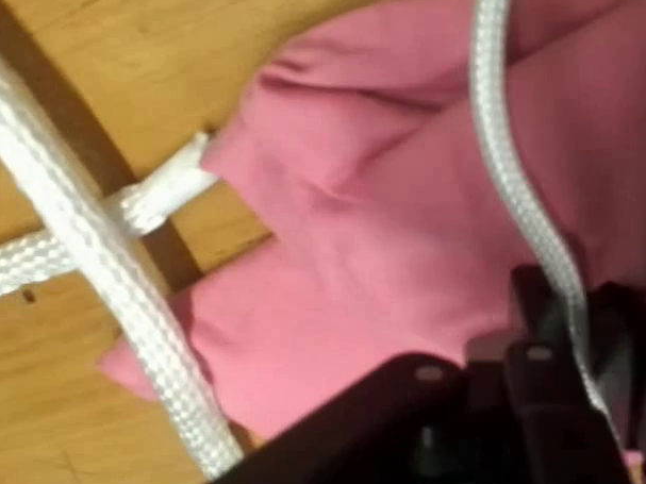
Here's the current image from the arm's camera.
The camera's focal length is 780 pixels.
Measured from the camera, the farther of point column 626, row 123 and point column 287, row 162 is point column 287, row 162.
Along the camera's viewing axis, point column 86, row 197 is 21.7 cm out.
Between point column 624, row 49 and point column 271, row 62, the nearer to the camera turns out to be point column 624, row 49.
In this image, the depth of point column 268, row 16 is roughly 18.1 cm.
